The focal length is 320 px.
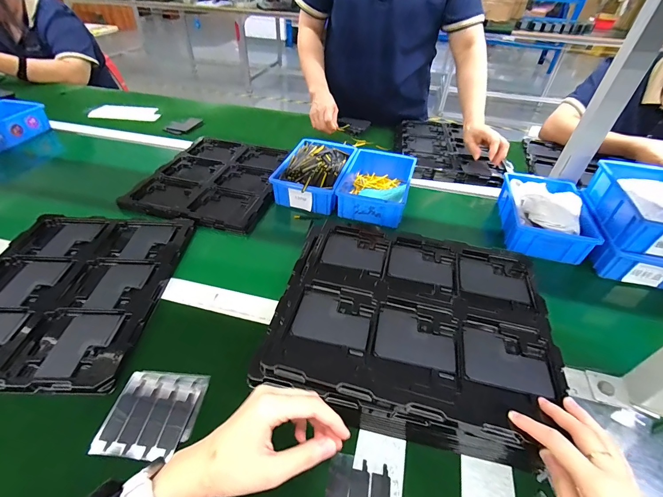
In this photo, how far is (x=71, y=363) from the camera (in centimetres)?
40.1

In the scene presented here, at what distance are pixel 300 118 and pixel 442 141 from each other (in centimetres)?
43.1

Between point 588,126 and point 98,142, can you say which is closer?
point 588,126

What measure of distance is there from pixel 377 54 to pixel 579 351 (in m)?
0.863

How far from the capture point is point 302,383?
336 mm

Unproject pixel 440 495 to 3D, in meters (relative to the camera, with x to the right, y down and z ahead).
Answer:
(0.107, 0.244, 0.320)

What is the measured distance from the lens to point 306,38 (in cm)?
93.6

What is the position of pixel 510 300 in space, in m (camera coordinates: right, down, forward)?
(0.239, 0.070, 0.434)

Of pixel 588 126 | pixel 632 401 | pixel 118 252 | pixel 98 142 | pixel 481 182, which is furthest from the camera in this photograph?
pixel 98 142

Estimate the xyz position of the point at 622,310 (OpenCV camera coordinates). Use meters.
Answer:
(0.533, 0.113, 0.596)

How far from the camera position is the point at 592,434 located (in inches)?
11.27

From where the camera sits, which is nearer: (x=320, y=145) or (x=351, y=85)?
(x=320, y=145)

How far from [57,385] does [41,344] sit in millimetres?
74

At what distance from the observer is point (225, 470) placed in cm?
25.0

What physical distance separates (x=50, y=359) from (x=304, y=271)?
334mm

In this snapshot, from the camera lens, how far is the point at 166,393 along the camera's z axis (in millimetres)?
382

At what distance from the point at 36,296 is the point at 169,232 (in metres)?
0.207

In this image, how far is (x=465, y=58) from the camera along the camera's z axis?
880 millimetres

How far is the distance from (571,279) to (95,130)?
49.11 inches

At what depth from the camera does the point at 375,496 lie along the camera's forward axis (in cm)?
32.0

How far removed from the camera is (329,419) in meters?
0.272

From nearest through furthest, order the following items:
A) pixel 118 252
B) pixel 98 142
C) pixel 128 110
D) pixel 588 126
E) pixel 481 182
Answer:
pixel 118 252 → pixel 588 126 → pixel 481 182 → pixel 128 110 → pixel 98 142

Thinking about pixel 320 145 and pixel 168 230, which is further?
pixel 320 145
